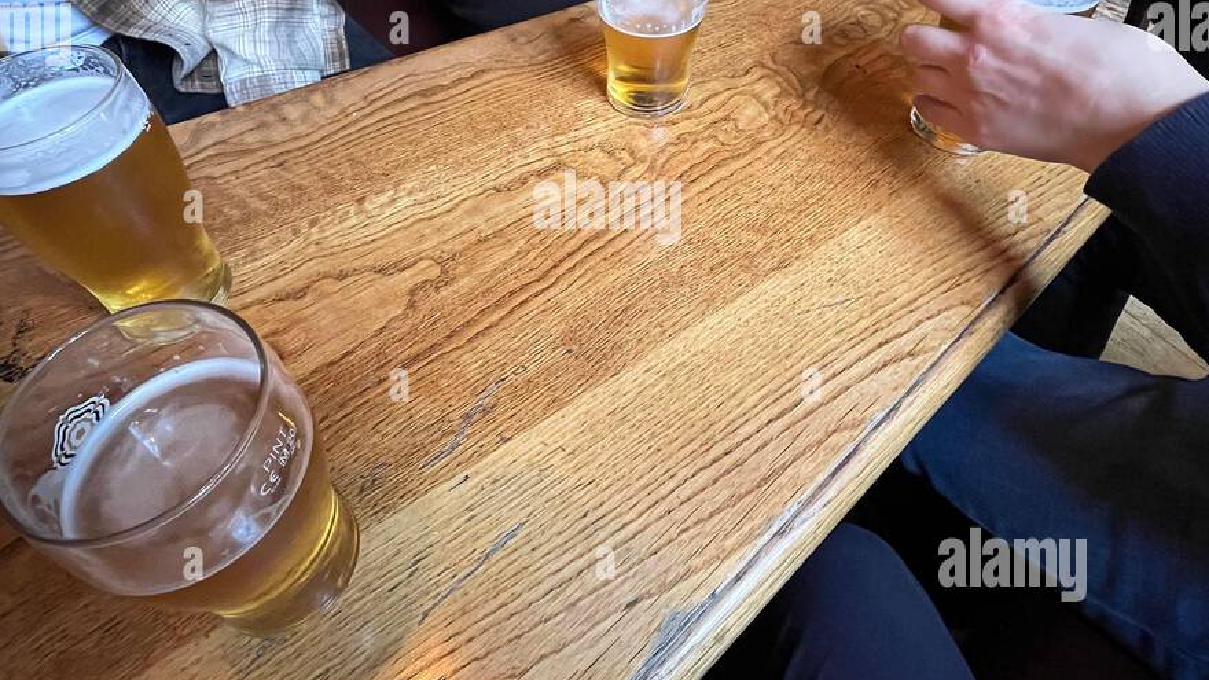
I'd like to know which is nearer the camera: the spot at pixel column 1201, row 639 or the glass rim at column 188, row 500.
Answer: the glass rim at column 188, row 500
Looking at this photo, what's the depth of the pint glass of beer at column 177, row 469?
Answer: 295 mm
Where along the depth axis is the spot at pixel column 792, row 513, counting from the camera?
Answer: 337 mm
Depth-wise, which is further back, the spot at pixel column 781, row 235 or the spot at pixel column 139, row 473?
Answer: the spot at pixel column 781, row 235
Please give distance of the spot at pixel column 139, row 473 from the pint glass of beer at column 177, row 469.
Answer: 11 mm
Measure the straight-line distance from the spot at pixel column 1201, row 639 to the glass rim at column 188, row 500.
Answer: 394 mm
